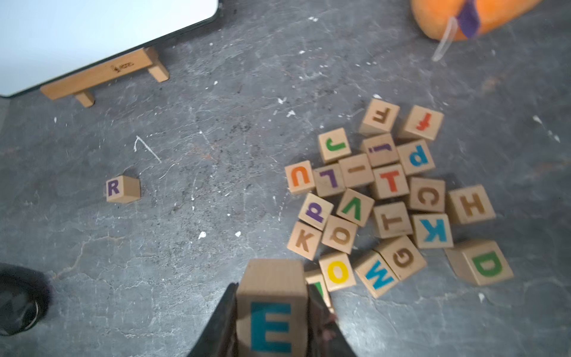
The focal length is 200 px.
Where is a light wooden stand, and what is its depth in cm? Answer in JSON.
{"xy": [141, 58], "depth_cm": 27.9}
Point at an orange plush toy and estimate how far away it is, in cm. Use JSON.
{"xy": [478, 15], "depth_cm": 17.5}
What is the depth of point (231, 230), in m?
0.27
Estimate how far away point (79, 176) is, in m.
0.34
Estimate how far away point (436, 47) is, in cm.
25.1
